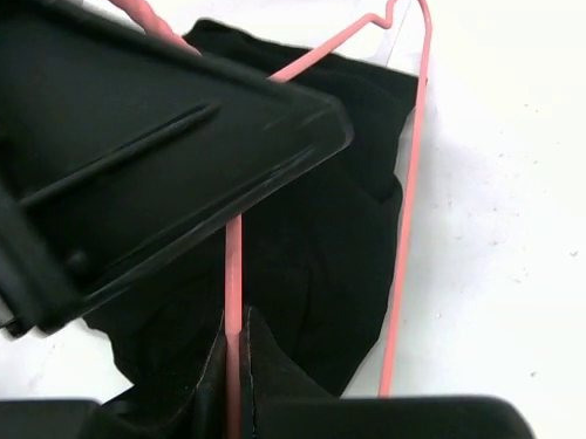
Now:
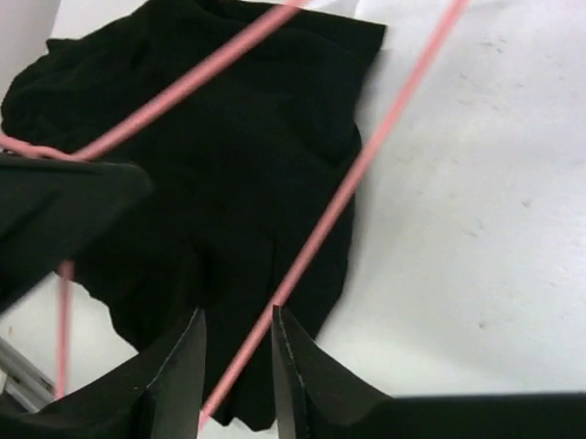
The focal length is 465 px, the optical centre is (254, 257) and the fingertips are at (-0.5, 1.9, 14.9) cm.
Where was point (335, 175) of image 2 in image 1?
[383, 214]
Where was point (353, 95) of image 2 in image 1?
[396, 140]
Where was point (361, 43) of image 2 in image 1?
[403, 91]
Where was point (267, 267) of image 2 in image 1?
[303, 302]
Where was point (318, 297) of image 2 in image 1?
[356, 337]
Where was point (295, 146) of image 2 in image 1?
[344, 183]
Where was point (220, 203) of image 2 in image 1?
[251, 235]
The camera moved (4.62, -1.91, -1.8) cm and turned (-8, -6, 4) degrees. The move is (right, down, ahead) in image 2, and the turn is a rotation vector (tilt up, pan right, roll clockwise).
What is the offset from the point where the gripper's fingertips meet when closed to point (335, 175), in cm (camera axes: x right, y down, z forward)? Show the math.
In image 1: (383, 214)
Lens distortion: small
With the camera's turn undone = (383, 214) rotated by (8, 6, -4) degrees = (435, 133)
Parallax in x = 435 - 335 = 100 px
Pixels from centre = 435 - 254 = 181 px
Depth = (focal length * move right - pixels from centre * move ahead) / parallax = (465 * 4.62 - 181 * (-1.8)) / 100 = (2148.3 - (-325.8)) / 100 = 2474.1 / 100 = 24.7 cm
Right of the camera = (x - centre x) * depth / focal length = (335 - 254) * 24.7 / 465 = 4.3 cm
Down from the camera = (y - centre y) * depth / focal length = (175 - 257) * 24.7 / 465 = -4.4 cm
Offset = (right, down, depth) - fingertips = (4.3, -4.4, 24.7) - (-0.5, 1.9, 14.9) = (4.8, -6.3, 9.8) cm
Between the fingers? no
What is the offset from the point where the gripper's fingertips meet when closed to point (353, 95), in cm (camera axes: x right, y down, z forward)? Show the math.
In image 1: (396, 140)
Lens distortion: small
With the camera's turn undone = (396, 140) rotated by (8, 6, -4) degrees = (448, 49)
Parallax in x = 448 - 353 = 95 px
Pixels from centre = 448 - 254 = 194 px
Depth = (focal length * move right - pixels from centre * move ahead) / parallax = (465 * 4.62 - 194 * (-1.8)) / 95 = (2148.3 - (-349.2)) / 95 = 2497.5 / 95 = 26.3 cm
Right of the camera = (x - centre x) * depth / focal length = (353 - 254) * 26.3 / 465 = 5.6 cm
Down from the camera = (y - centre y) * depth / focal length = (95 - 257) * 26.3 / 465 = -9.2 cm
Offset = (right, down, depth) - fingertips = (5.6, -9.2, 26.3) - (-0.5, 1.9, 14.9) = (6.1, -11.1, 11.4) cm
Between the fingers? no
